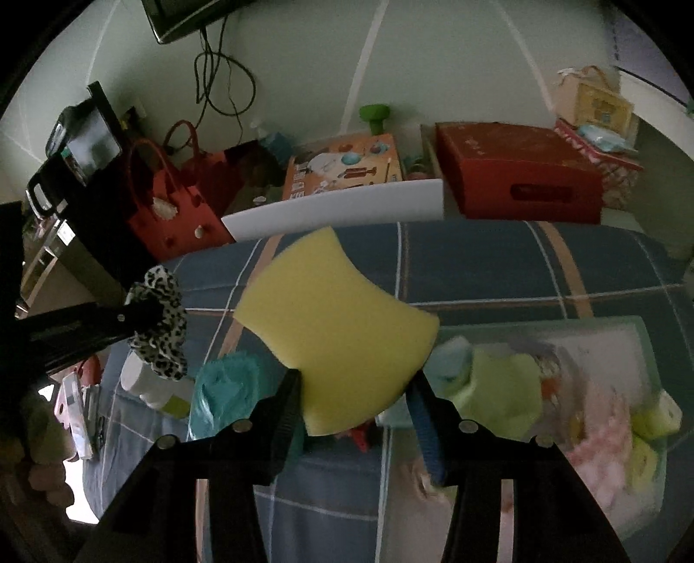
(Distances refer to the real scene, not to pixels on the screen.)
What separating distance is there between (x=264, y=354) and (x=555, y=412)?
1.016 feet

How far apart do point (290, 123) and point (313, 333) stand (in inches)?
25.92

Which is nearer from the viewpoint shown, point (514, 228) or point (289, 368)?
point (289, 368)

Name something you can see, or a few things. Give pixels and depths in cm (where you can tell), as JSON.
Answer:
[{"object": "yellow sponge", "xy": [336, 329], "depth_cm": 11.9}, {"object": "teal cloth", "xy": [226, 389], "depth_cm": 18.3}, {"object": "green cloth", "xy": [505, 381], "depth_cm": 18.4}, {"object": "shallow tray", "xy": [651, 342]}]

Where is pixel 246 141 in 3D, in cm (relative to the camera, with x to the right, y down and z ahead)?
(-28.1, -44.2, 57.8)

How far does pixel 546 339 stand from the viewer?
0.706 ft

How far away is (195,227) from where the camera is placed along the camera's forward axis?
0.487 metres

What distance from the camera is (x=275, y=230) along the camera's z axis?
459 millimetres

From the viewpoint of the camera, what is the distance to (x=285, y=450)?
8.3 cm

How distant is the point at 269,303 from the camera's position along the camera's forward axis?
13.6 cm

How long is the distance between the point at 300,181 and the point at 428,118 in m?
0.357

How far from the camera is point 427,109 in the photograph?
49.4 centimetres

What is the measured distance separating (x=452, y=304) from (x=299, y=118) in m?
0.592

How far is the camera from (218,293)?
0.375 m

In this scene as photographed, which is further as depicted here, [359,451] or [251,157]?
[251,157]

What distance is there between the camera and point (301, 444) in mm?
224

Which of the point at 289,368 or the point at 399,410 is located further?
the point at 399,410

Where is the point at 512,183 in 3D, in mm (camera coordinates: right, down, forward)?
(282, -214, 370)
